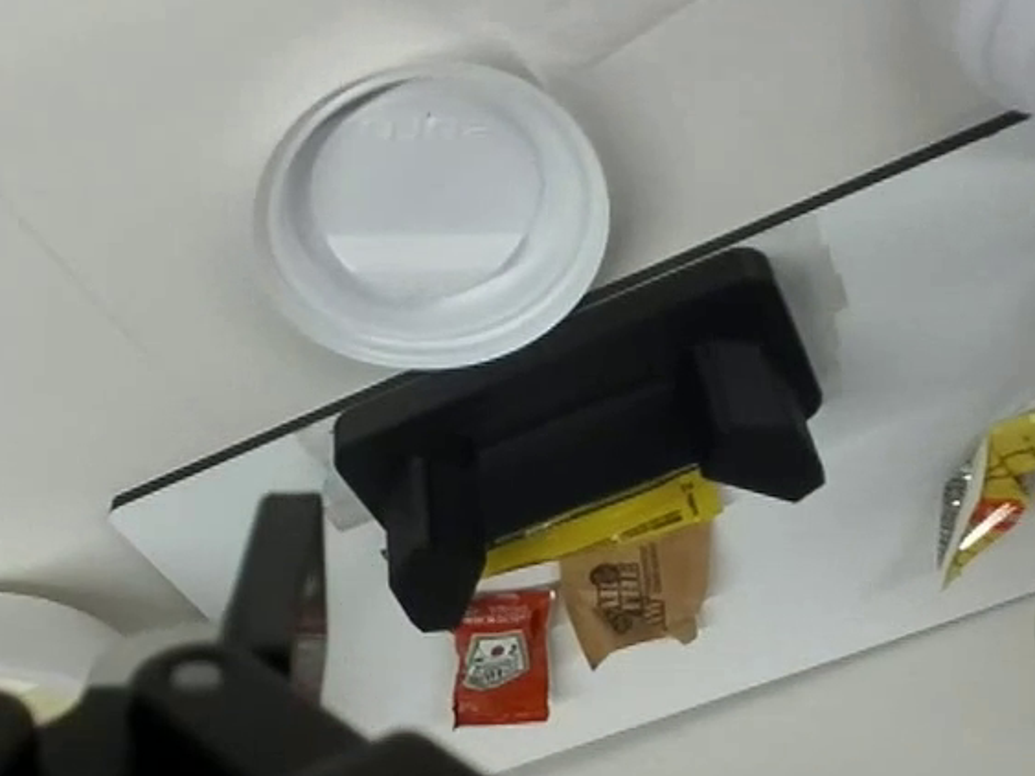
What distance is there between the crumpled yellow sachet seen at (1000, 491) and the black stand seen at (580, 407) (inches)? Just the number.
5.6
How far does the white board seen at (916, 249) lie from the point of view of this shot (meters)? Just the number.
0.375
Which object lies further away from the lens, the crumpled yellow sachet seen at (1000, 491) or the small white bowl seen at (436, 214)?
crumpled yellow sachet
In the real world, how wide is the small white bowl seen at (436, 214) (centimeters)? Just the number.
9.3
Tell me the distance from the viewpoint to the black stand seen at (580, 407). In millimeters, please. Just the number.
384
